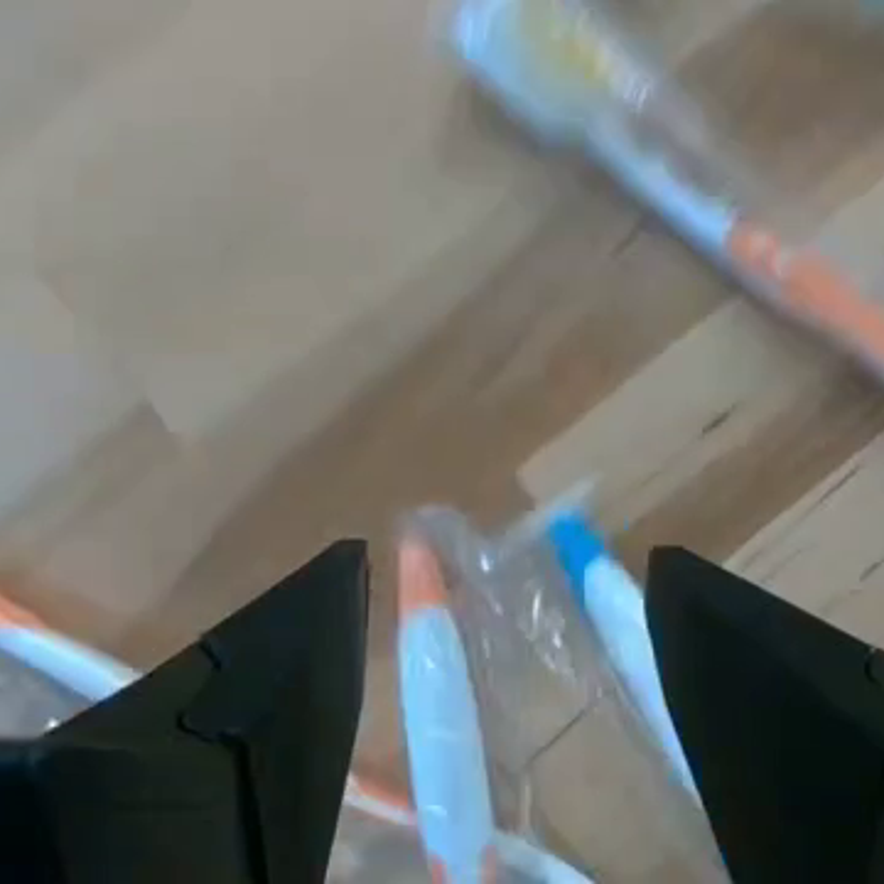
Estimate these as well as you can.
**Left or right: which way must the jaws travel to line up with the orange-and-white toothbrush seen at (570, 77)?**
right

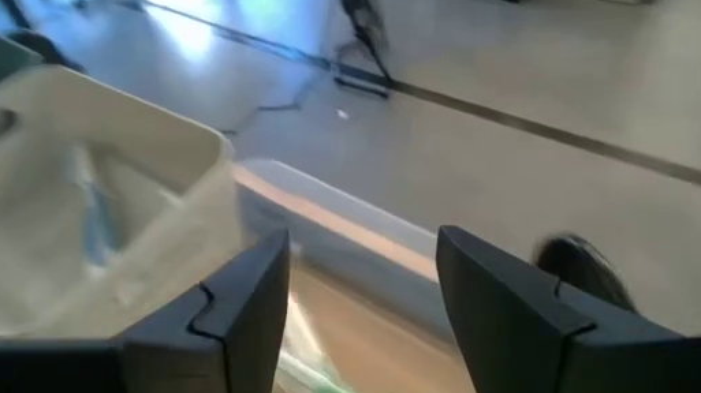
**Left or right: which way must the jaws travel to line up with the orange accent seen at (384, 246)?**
right

